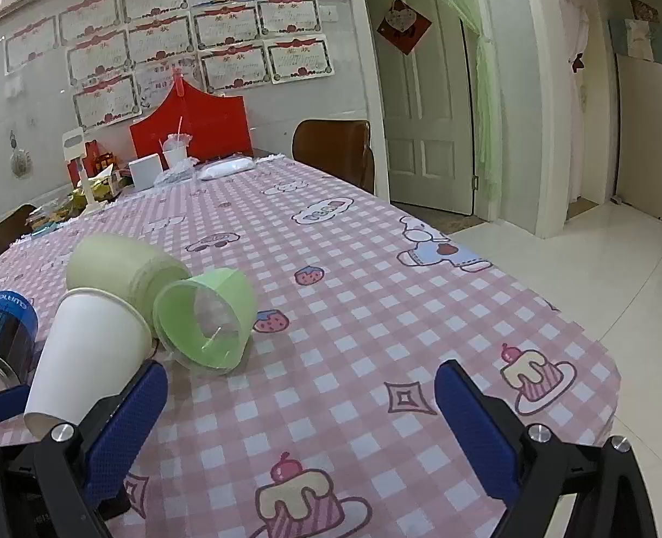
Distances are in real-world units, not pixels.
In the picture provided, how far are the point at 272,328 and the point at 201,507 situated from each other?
13.9 cm

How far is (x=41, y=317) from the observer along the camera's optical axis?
28.0 cm

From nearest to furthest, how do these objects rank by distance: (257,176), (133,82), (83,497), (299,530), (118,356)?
(83,497), (299,530), (118,356), (257,176), (133,82)

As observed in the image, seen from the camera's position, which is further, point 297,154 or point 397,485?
point 297,154

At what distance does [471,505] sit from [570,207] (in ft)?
8.307

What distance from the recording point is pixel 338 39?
1246 millimetres

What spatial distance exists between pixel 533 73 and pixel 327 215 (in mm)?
1854

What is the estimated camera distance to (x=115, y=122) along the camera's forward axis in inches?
40.68

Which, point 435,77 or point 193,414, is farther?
point 435,77

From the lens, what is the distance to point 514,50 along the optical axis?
56.69 inches

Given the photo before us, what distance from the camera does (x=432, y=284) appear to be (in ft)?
0.872

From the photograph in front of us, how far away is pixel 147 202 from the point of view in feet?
2.202

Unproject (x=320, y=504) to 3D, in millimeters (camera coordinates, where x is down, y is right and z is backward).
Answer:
(104, -2, -122)

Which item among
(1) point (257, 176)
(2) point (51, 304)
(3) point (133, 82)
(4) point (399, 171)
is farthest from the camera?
(4) point (399, 171)

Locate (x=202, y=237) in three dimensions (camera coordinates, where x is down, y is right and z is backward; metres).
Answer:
(-0.042, -0.168, -0.416)

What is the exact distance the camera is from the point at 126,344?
16.9cm

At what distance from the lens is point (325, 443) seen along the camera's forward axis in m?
0.152

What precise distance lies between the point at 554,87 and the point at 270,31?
1521 mm

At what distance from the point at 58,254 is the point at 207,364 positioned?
494 millimetres

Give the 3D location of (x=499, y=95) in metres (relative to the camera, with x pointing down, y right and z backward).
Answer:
(-1.052, 1.058, -1.677)

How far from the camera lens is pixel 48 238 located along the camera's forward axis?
0.583 m

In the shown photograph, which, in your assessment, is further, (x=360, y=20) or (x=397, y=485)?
(x=360, y=20)

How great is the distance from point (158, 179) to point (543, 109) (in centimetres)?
191.4
